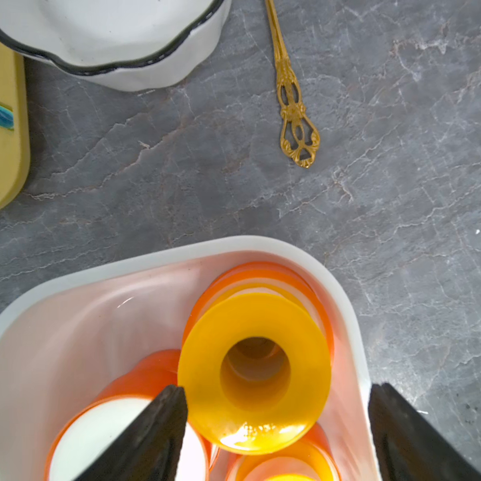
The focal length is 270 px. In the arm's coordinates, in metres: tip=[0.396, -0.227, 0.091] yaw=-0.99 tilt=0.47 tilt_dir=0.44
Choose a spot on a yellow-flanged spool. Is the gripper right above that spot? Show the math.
Yellow-flanged spool: pixel (254, 373)
Spot straight below the gripper: (273, 372)
Offset right in the image: about -0.008 m
Offset up in the image: about -0.002 m
Image right, in the arm's axes = (cos(yaw), sin(yaw)) = (cos(-0.99), sin(-0.99)) = (0.549, -0.836)
Image up, in the arm's axes = (-sin(yaw), cos(yaw)) = (0.836, 0.549)
Move = offset right * image right + offset up * image up = -0.008 * (0.549, -0.836) + (-0.002) * (0.836, 0.549) = (-0.006, 0.006) m
Target = tip + move = (0.396, -0.227) + (-0.006, 0.006) = (0.390, -0.221) m
Distance to move = sqrt((-0.006)^2 + 0.006^2) = 0.008 m
Lined up (within 0.02 m)? 0.008 < 0.02, so yes
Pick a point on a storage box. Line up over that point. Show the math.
Storage box: pixel (248, 243)
Spot straight below the gripper: (273, 372)
Offset right in the image: about -0.010 m
Offset up in the image: about 0.050 m
Image right, in the arm's axes = (cos(yaw), sin(yaw)) = (cos(-0.99), sin(-0.99)) = (0.549, -0.836)
Image up, in the arm's axes = (-sin(yaw), cos(yaw)) = (0.836, 0.549)
Move = offset right * image right + offset up * image up = -0.010 * (0.549, -0.836) + 0.050 * (0.836, 0.549) = (0.036, 0.036) m
Target = tip + move = (0.396, -0.227) + (0.036, 0.036) = (0.432, -0.191) m
Distance to move = sqrt(0.036^2 + 0.036^2) = 0.051 m
Lined up before the move (within 0.02 m)? 0.051 >= 0.02, so no
